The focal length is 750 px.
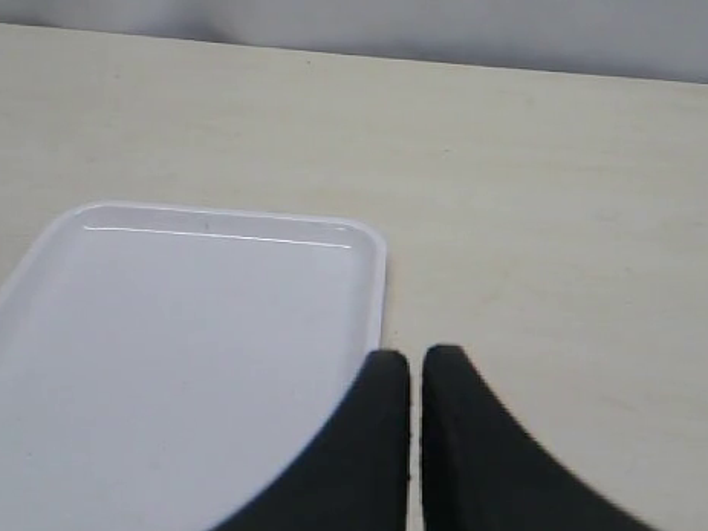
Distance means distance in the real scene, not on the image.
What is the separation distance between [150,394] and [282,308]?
8.4cm

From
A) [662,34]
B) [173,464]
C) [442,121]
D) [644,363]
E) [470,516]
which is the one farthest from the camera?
[662,34]

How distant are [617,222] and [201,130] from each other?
1.031 feet

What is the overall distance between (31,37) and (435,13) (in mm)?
380

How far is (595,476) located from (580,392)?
4.9 centimetres

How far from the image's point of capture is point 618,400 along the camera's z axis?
1.223ft

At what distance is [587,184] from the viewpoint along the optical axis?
1.748 feet

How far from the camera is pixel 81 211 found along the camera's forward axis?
46.9cm

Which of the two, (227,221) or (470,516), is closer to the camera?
(470,516)

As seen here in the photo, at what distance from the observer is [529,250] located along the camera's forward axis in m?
0.468

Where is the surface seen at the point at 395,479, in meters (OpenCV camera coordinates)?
(0.004, 0.023, 0.081)

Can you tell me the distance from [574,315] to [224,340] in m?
0.193

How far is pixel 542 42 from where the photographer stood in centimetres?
70.9

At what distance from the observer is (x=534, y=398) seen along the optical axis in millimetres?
373

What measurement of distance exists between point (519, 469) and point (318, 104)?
56.8cm

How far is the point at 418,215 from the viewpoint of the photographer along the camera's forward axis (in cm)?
49.7

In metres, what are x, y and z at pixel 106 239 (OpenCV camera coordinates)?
(-0.149, -0.016, 0.464)

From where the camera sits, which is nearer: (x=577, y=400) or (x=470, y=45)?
(x=577, y=400)

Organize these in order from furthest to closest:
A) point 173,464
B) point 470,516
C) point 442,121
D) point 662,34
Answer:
point 662,34 > point 442,121 > point 173,464 > point 470,516

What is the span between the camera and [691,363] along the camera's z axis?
0.394 metres

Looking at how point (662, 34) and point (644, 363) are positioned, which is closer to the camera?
point (644, 363)

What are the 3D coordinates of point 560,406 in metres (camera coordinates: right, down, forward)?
(0.101, 0.069, 0.369)

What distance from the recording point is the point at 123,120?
0.592m
